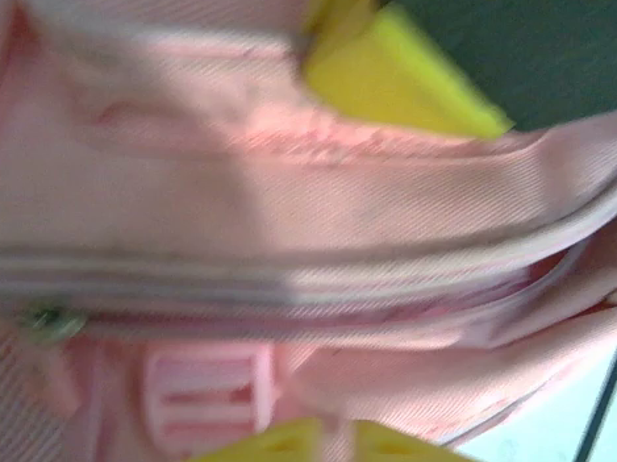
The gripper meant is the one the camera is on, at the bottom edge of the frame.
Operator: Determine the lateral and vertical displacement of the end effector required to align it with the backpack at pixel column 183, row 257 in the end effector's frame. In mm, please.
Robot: left by 33 / up by 21
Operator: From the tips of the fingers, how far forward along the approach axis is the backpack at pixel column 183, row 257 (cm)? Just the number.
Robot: 3.4
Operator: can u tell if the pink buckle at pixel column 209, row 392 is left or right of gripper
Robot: left
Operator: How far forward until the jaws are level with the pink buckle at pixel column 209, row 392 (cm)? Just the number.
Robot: 3.3
